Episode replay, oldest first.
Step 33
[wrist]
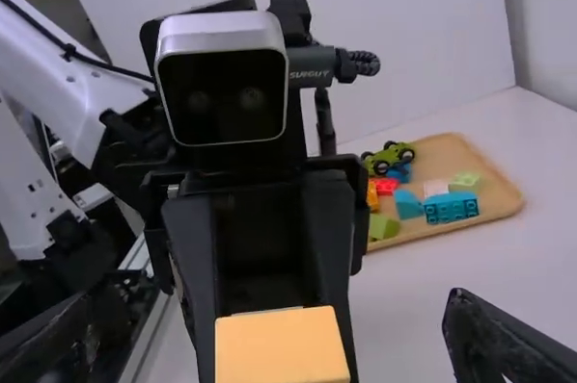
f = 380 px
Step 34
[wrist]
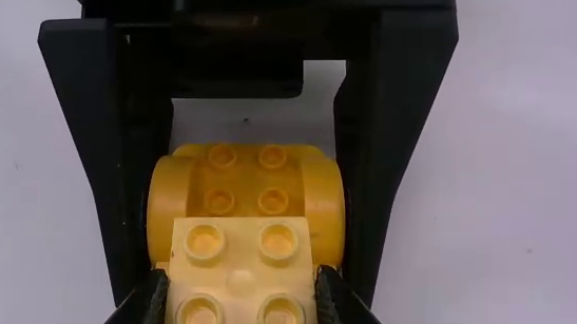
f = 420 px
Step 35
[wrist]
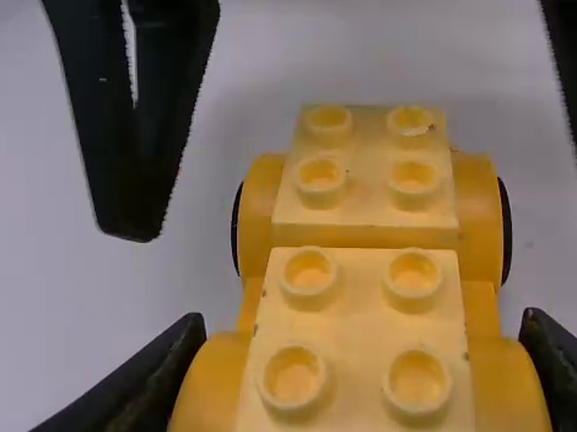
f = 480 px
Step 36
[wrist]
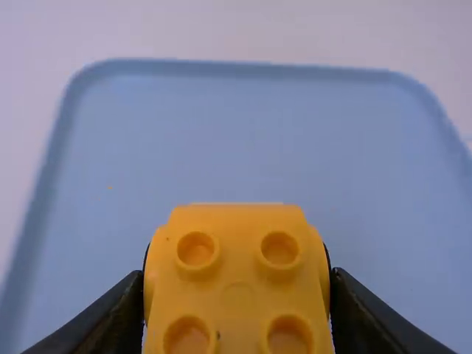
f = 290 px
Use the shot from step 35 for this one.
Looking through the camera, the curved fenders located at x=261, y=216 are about 100 mm away.
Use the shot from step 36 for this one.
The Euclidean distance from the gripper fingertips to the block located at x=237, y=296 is 20 mm.
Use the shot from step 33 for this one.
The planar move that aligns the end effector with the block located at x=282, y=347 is 2 mm to the right and 5 mm down.
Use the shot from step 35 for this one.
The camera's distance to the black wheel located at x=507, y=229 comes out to 106 mm.
